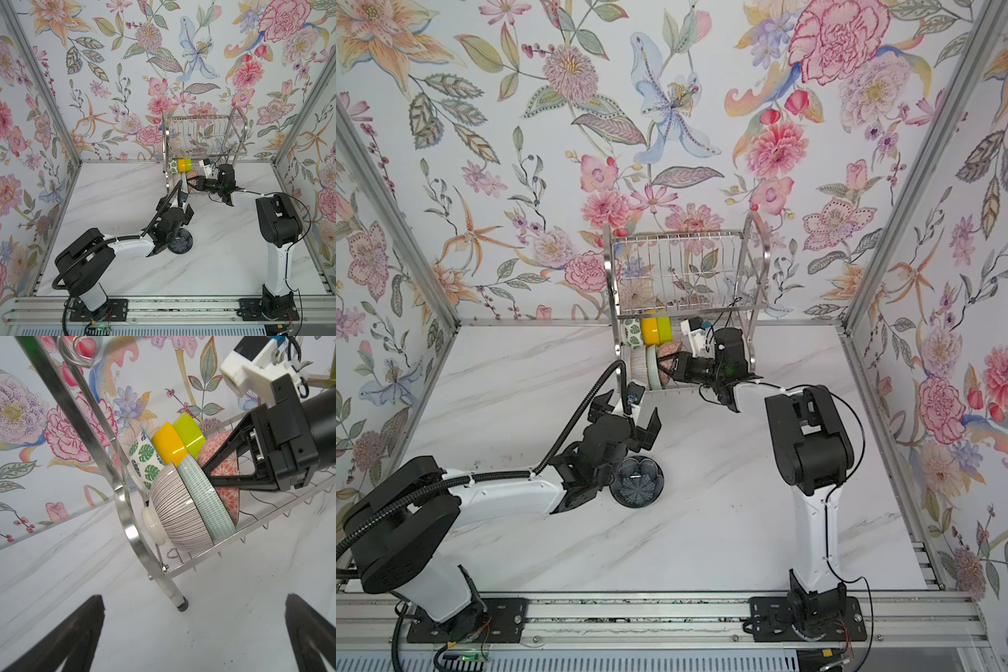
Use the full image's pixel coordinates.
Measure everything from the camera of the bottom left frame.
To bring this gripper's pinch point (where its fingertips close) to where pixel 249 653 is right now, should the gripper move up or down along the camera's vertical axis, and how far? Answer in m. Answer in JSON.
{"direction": "down", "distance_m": 0.101}

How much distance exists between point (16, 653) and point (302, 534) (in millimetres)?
445

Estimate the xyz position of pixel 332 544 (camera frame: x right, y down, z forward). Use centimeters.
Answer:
(22.4, 5.2, 22.8)

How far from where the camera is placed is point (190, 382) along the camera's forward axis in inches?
17.08

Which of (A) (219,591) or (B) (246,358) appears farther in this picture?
(A) (219,591)

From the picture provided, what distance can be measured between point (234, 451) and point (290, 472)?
2.79 inches

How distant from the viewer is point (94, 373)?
401 millimetres

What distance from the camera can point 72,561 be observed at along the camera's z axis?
401 mm

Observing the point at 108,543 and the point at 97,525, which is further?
the point at 97,525

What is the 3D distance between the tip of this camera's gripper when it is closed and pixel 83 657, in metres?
0.050

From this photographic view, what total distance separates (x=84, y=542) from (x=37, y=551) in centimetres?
12.2

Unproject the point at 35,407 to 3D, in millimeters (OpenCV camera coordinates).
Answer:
(-263, -183, 420)

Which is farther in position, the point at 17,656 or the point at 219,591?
the point at 17,656

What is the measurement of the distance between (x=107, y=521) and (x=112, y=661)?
260 mm

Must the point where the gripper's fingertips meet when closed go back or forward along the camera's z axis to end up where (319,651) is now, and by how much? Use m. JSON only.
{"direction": "back", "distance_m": 0.029}

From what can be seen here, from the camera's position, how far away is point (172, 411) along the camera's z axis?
18.17 inches

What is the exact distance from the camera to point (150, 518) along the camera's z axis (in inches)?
8.51

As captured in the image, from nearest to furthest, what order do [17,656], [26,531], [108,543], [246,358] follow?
[246,358]
[17,656]
[108,543]
[26,531]

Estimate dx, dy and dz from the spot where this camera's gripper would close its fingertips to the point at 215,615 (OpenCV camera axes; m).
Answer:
(0.047, 0.082, 0.139)

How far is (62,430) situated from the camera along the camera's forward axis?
1.478 feet

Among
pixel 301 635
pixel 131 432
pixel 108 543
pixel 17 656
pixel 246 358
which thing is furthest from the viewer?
pixel 131 432

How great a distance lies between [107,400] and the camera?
0.431 metres

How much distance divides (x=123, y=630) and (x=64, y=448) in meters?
0.386

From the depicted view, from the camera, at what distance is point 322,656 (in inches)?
2.52

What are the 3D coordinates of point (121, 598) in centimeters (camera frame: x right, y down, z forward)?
(-6.7, 13.4, 30.3)

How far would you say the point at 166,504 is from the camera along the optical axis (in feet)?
0.643

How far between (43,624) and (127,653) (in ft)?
0.525
